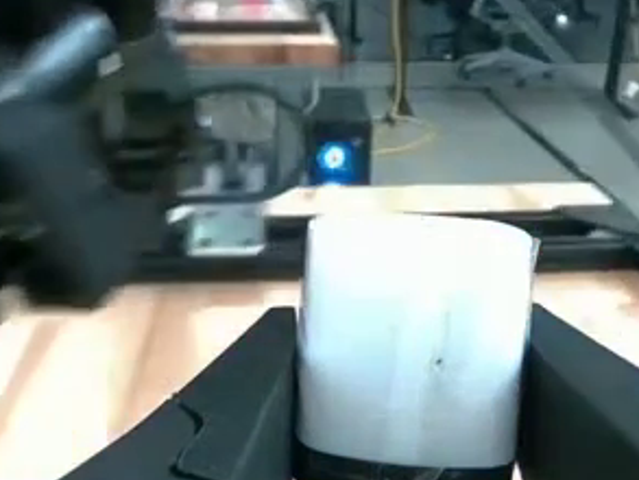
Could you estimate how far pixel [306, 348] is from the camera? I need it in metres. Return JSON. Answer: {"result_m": 0.093}
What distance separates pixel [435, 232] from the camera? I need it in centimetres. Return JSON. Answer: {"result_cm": 9.0}
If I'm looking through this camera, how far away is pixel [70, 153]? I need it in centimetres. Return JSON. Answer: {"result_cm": 19.8}
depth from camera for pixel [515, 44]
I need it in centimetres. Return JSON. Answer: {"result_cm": 443.4}
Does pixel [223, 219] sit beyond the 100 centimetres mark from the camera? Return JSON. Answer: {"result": false}
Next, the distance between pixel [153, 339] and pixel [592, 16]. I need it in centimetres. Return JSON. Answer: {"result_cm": 453.1}
